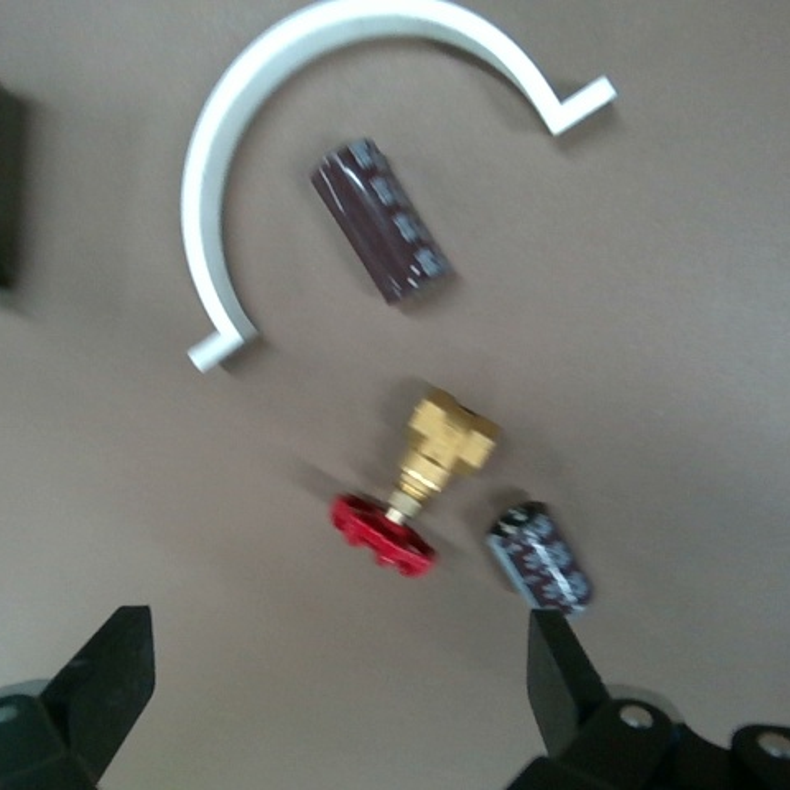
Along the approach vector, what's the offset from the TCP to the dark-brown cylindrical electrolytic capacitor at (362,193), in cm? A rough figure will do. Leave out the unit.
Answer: 10
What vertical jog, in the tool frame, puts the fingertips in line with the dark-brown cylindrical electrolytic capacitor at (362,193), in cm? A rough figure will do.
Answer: up 14
